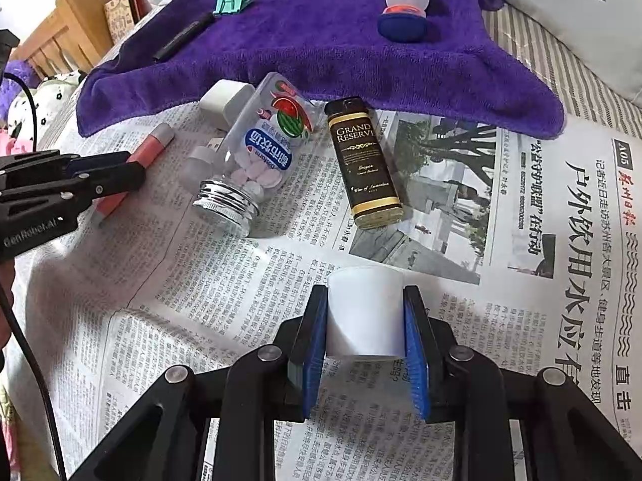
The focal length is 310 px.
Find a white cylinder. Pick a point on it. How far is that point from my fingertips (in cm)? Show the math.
Where the fingertips would meet: at (367, 301), depth: about 12.9 cm
White cylinder: at (365, 297), depth: about 9.9 cm
Forward = object depth - fingertip depth = 9.9 - 12.9 = -3.0 cm
Right of the fingertips: about -0.1 cm
Down from the fingertips: about -1.0 cm
Distance = sqrt(forward^2 + right^2 + down^2) = sqrt((-3.0)^2 + (-0.1)^2 + (-1.0)^2) = 3.2 cm
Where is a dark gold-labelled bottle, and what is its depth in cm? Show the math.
Position in the image: (374, 199)
Edge pixels: (340, 168), (384, 156)
Span in the image = sqrt((384 - 340)^2 + (168 - 156)^2) = 46 px
Real span: about 2.2 cm
Depth = focal length * real span / span in the image = 310 * 2.2 / 46 = 14.8 cm
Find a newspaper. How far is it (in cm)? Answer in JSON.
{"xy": [527, 243], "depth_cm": 13.3}
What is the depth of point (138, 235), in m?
0.15
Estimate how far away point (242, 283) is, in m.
0.13
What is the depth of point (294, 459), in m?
0.09
